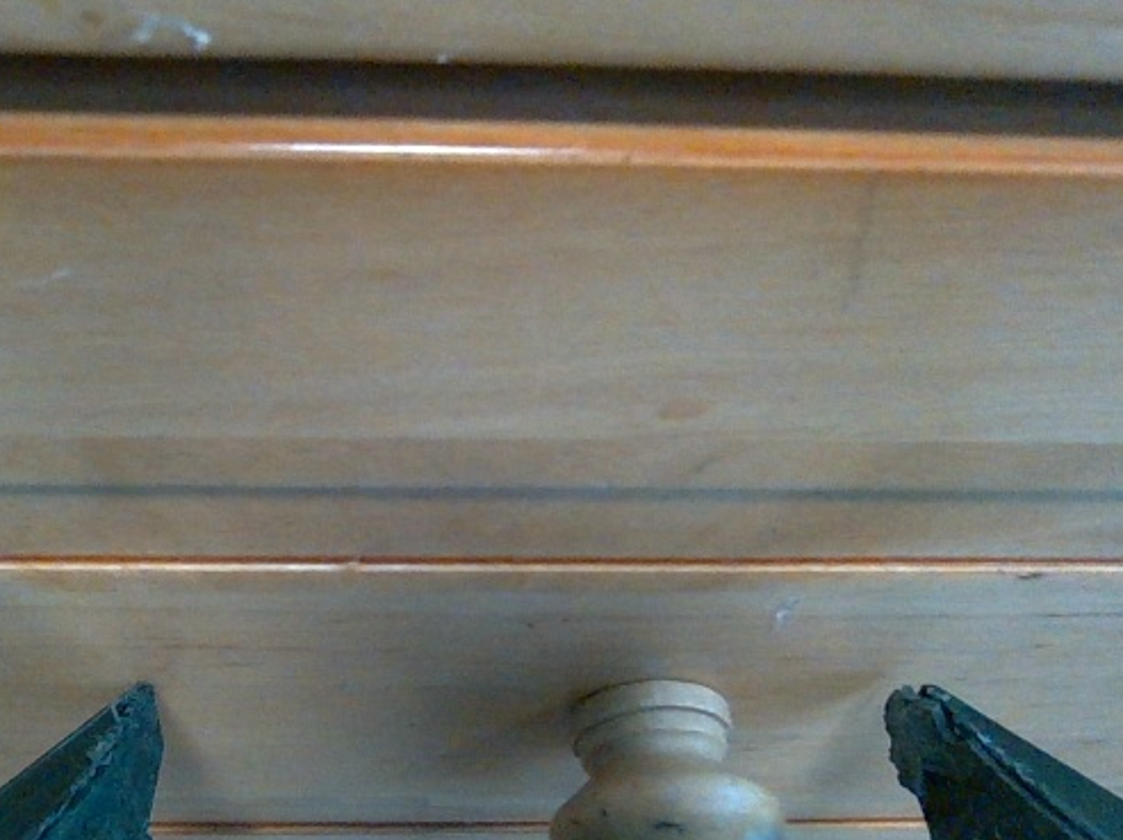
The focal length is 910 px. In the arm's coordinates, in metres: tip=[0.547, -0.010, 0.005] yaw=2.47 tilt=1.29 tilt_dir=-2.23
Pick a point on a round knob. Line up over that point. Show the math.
Round knob: pixel (664, 829)
Spot straight below the gripper: (512, 707)
Offset right in the image ≈ 0.015 m
Offset up in the image ≈ -0.014 m
Image right, in the arm's axes = (cos(yaw), sin(yaw)) = (cos(2.47), sin(2.47)) = (-0.783, 0.622)
Image up, in the arm's axes = (-sin(yaw), cos(yaw)) = (-0.622, -0.783)
Move = offset right × image right + offset up × image up = 0.015 × (-0.783, 0.622) + (-0.014) × (-0.622, -0.783) = (-0.003, 0.020) m
New position = tip + move = (0.547, -0.010) + (-0.003, 0.020) = (0.544, 0.010) m
Length of the move = √((-0.003)² + 0.020²) = 0.02022 m
Already lined up (within 0.02 m)? 0.02022 ≥ 0.02, so no
